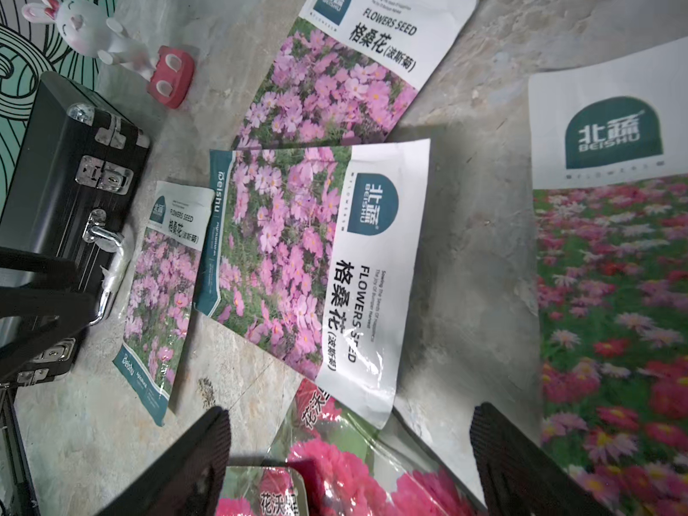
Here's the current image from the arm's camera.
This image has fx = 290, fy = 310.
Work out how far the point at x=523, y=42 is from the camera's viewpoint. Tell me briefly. Roughly 12.2 cm.
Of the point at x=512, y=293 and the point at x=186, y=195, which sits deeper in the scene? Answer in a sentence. The more distant is the point at x=186, y=195.
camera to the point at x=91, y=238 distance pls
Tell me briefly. Somewhere near 29.1 cm.
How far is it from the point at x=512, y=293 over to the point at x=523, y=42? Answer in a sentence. It's about 9.9 cm.
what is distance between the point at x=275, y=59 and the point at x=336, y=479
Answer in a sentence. It's about 24.8 cm.
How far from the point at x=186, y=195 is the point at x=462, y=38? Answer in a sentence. My estimate is 22.3 cm.
